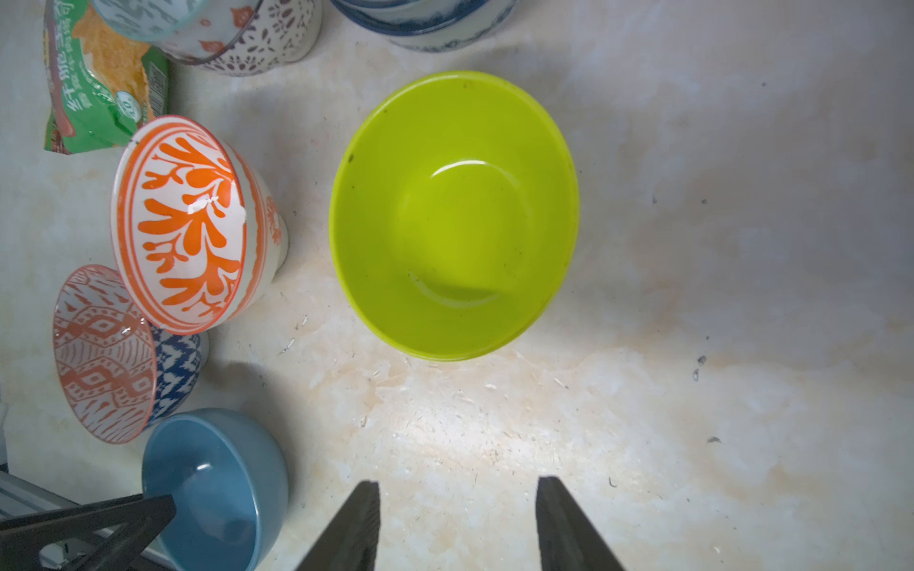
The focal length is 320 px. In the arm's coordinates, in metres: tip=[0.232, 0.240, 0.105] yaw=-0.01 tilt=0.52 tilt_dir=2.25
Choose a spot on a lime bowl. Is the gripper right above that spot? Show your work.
Lime bowl: at (455, 213)
Going straight down, the gripper lands at: (510, 379)
Error right in the picture ≈ -0.028 m
Error up in the picture ≈ 0.087 m
Picture right, in the arm's axes = (cos(yaw), sin(yaw)) = (cos(-0.01), sin(-0.01)) = (1.000, -0.010)
Picture up, in the arm's axes = (-sin(yaw), cos(yaw)) = (0.010, 1.000)
Move = error right × picture right + error up × picture up = -0.028 × (1.000, -0.010) + 0.087 × (0.010, 1.000) = (-0.027, 0.087) m
Target = tip + move = (0.232, 0.240) + (-0.027, 0.087) = (0.205, 0.327) m
Length of the move = √((-0.027)² + 0.087²) = 0.091 m
Lined up (within 0.02 m)? 0.091 ≥ 0.02, so no
